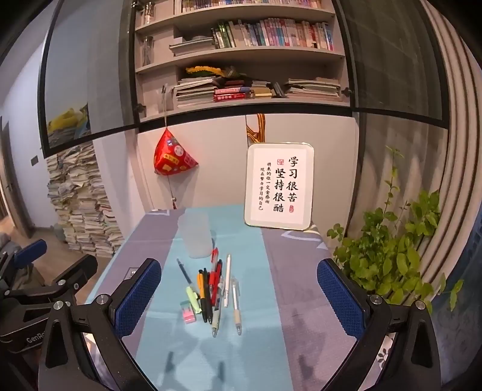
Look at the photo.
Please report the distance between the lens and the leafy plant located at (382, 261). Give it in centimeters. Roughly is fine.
It's about 48 cm away.
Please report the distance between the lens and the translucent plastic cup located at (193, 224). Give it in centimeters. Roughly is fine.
It's about 39 cm away.
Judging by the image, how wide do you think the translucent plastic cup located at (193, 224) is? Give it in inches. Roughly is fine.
Close to 3 in.
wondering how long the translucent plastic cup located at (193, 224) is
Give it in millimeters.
Approximately 115 mm.
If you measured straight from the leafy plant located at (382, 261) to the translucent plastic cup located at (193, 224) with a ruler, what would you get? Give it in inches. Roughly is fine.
Somewhere around 24 in.
